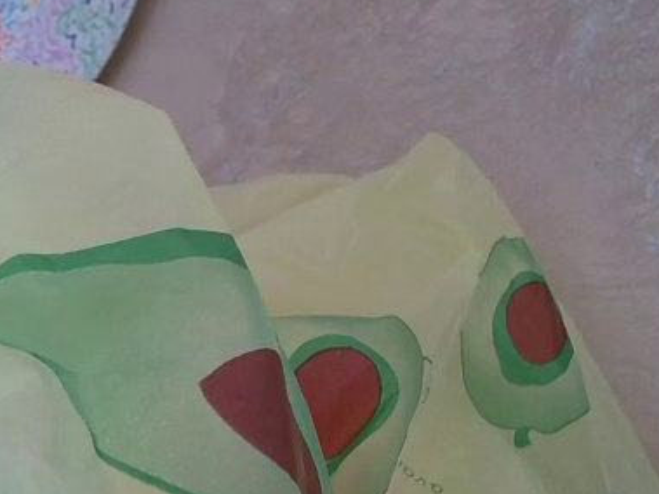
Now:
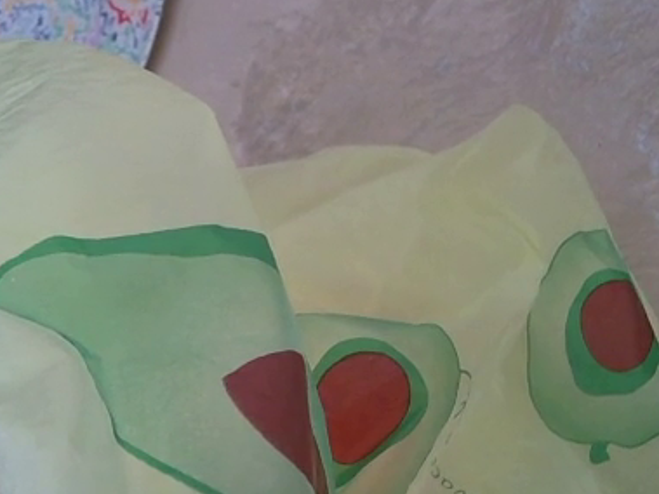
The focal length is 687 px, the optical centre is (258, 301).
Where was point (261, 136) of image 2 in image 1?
[245, 121]
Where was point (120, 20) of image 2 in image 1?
out of view
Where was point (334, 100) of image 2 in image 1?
[326, 91]
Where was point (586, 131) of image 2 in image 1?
[584, 148]
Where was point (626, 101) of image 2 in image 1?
[626, 123]
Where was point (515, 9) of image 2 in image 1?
[520, 19]
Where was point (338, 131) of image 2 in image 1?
[328, 123]
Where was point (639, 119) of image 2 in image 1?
[637, 141]
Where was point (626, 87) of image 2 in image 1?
[627, 109]
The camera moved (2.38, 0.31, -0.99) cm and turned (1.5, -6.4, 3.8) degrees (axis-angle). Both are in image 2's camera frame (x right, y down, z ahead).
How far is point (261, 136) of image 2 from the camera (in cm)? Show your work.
In image 1: (245, 121)
Lens distortion: small
Without the rotation = (245, 121) rotated by (-1.5, 6.4, -3.8) degrees = (310, 138)
Disparity in x = 310 - 261 = 49 px
Pixels from centre = 310 - 258 = 52 px
Depth = (focal length · move right - pixels from centre · move ahead) / disparity = (687 · 2.38 - 52 · (-0.99)) / 49 = (1635.06 - (-51.48)) / 49 = 1686.54 / 49 = 34.4 cm
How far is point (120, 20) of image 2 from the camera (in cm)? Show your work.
In image 1: out of view, so can't triangulate
Estimated depth ≈ 42.5 cm
